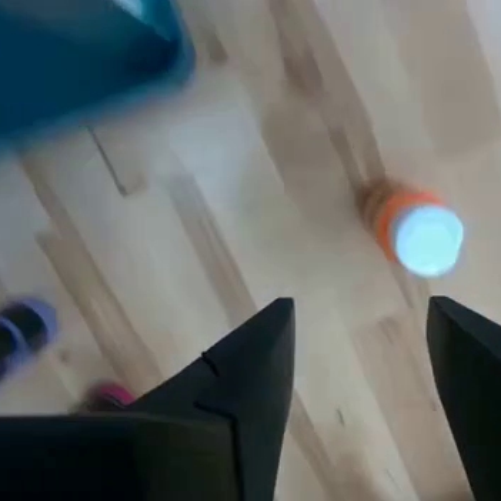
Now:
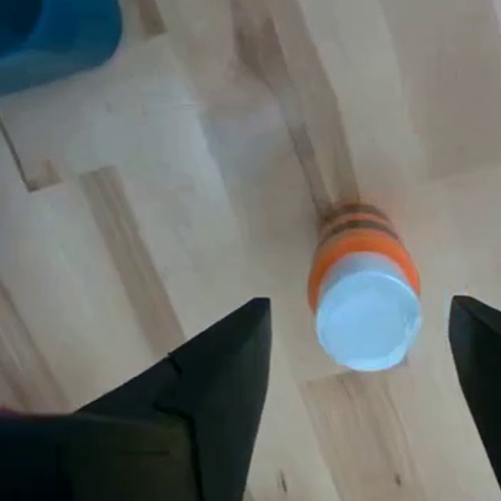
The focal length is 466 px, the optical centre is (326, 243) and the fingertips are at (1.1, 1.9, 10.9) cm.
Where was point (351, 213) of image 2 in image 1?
[383, 189]
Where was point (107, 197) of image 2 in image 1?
[188, 196]
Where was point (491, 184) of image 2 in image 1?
[483, 158]
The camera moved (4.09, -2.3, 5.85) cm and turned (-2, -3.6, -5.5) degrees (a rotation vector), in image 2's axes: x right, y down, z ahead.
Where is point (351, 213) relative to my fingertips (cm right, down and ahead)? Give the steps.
In image 1: (383, 189)
Lens distortion: small
Corrected for the turn = (383, 189) rotated by (2, 3.6, 5.5) degrees = (419, 179)
Disparity in x = 419 − 351 = 68 px
Pixels from centre = 419 − 326 = 93 px
Depth = (focal length × move right − pixels from centre × move ahead) ÷ disparity = (466 × 4.09 − 93 × 5.85) ÷ 68 = (1905.94 − 544.05) ÷ 68 = 1361.89 ÷ 68 = 20.0 cm
Right of the camera = (x − centre x) × depth ÷ focal length = (351 − 326) × 20.0 ÷ 466 = 1.1 cm
Down from the camera = (y − centre y) × depth ÷ focal length = (213 − 243) × 20.0 ÷ 466 = -1.3 cm
From the fingertips = (right, down, depth) − fingertips = (1.1, -1.3, 20.0) − (1.1, 1.9, 10.9) = (0.0, -3.2, 9.1) cm
Between the fingers? no
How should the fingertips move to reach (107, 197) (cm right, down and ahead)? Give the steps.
In image 1: (188, 196)
Lens distortion: small
Corrected for the turn = (188, 196) rotated by (2, 3.6, 5.5) degrees = (225, 169)
Disparity in x = 225 − 107 = 118 px
Pixels from centre = 225 − 326 = -101 px
Depth = (focal length × move right − pixels from centre × move ahead) ÷ disparity = (466 × 4.09 − (-101) × 5.85) ÷ 118 = (1905.94 − (-590.85)) ÷ 118 = 2496.79 ÷ 118 = 21.2 cm
Right of the camera = (x − centre x) × depth ÷ focal length = (107 − 326) × 21.2 ÷ 466 = -10.0 cm
Down from the camera = (y − centre y) × depth ÷ focal length = (197 − 243) × 21.2 ÷ 466 = -2.1 cm
From the fingertips = (right, down, depth) − fingertips = (-10.0, -2.1, 21.2) − (1.1, 1.9, 10.9) = (-11.1, -4.0, 10.3) cm
Between the fingers? no
